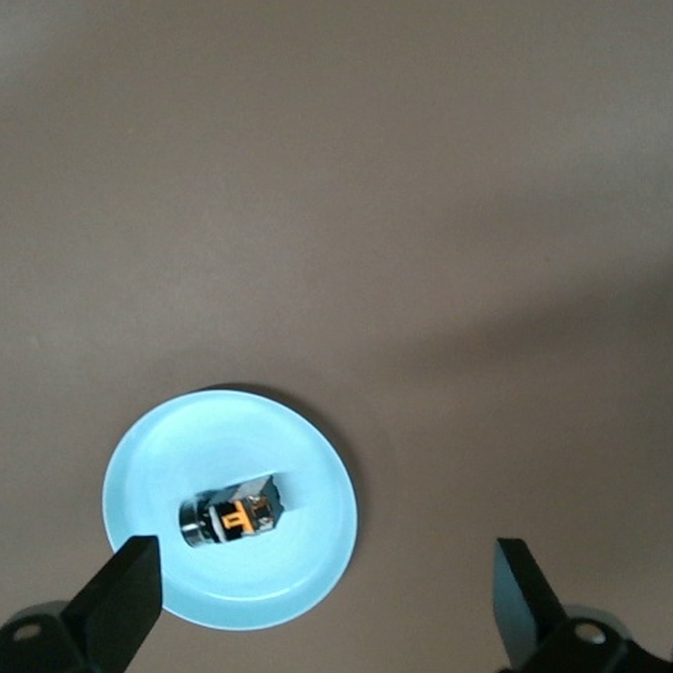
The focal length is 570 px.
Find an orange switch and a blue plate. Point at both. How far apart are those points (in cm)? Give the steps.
Orange switch: at (237, 514), depth ≈ 38.6 cm
Blue plate: at (316, 562), depth ≈ 41.9 cm
Offset in the image plane ≈ 6.8 cm
Depth offset = 41.9 - 38.6 = 3.3 cm
Straight-line distance = √(offset in the image plane² + depth offset²) = √(6.8² + 3.3²) = 7.6 cm
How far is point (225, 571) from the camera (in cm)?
42.8
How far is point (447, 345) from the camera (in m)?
0.39
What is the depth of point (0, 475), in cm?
42.7
